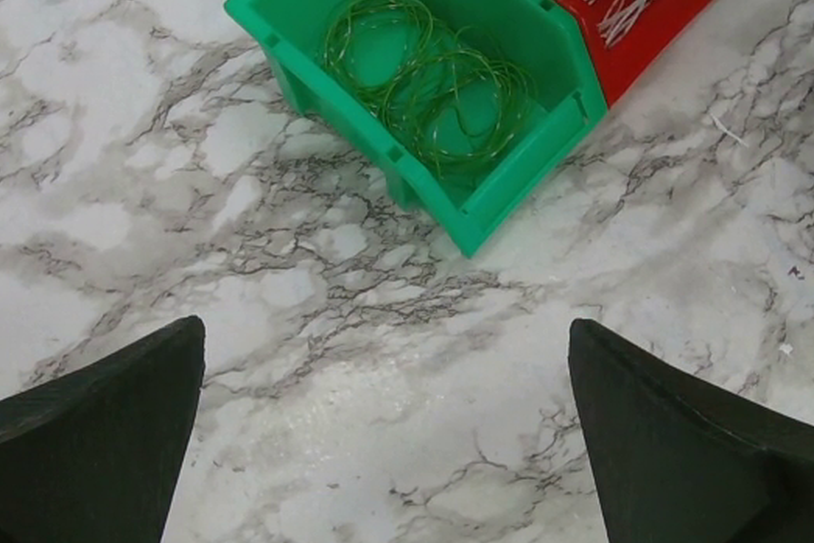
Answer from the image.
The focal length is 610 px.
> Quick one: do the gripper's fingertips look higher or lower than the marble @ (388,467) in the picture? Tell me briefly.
The gripper's fingertips are higher in the picture.
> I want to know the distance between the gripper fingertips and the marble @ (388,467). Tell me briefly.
Looks like 8.5 in.
